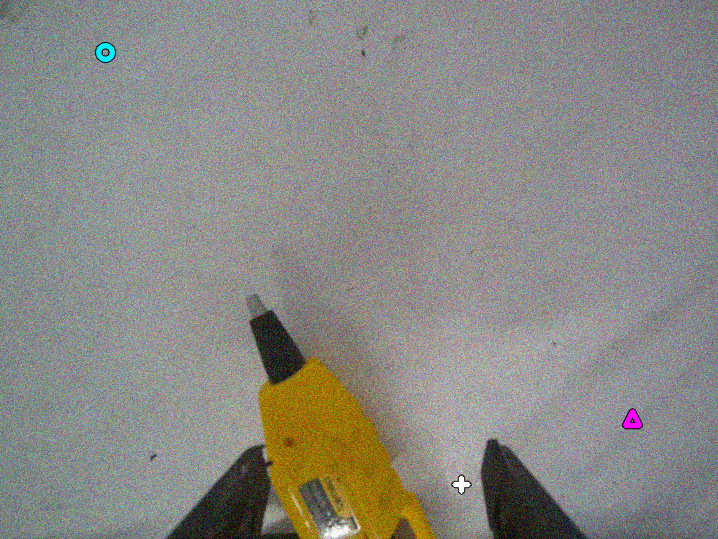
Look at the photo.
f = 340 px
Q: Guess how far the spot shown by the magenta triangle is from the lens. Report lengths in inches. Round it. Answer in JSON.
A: {"estimate_in": 5}
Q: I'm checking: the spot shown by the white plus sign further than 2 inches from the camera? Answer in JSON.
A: {"estimate": true}
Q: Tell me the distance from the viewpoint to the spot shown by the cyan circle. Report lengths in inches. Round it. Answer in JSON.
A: {"estimate_in": 5}
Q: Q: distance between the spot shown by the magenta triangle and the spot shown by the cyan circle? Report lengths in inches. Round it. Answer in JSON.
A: {"estimate_in": 9}
